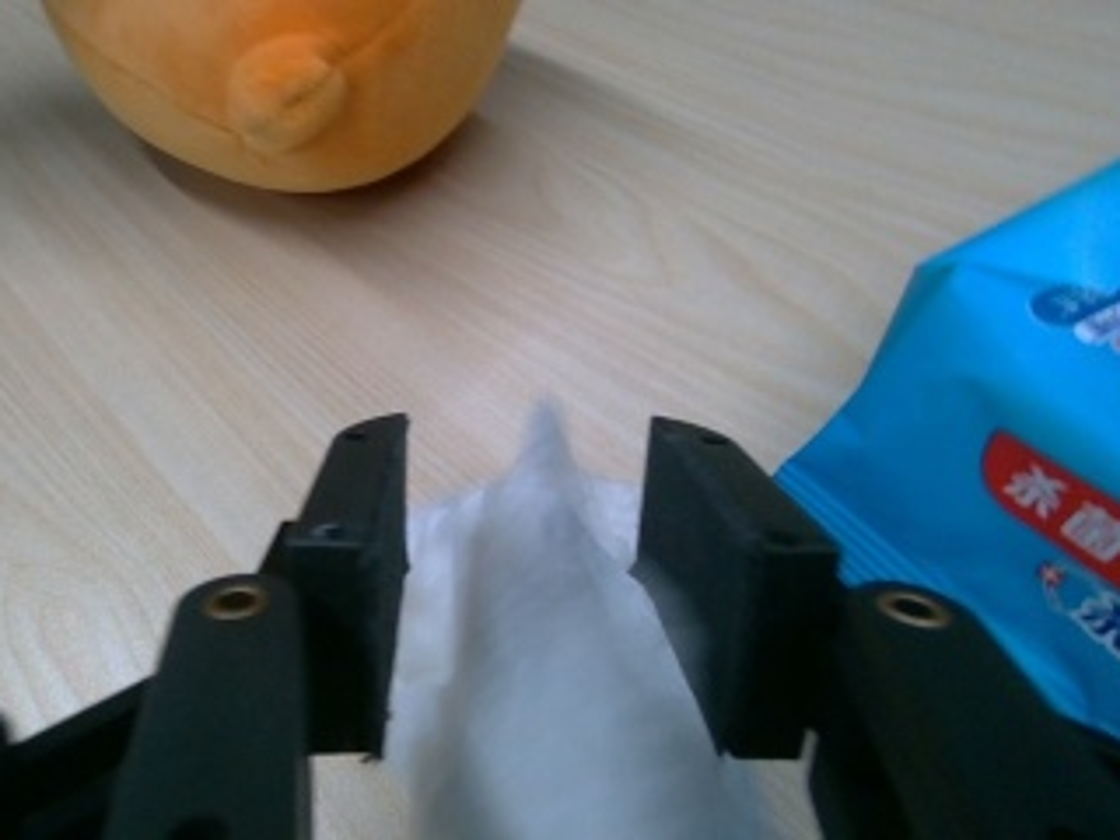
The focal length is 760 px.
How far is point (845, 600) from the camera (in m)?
0.067
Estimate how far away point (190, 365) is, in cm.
19.8
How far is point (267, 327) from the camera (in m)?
0.204
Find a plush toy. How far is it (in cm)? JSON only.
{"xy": [295, 96], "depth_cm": 17.9}
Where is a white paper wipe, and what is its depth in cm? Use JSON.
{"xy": [519, 600], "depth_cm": 12.4}
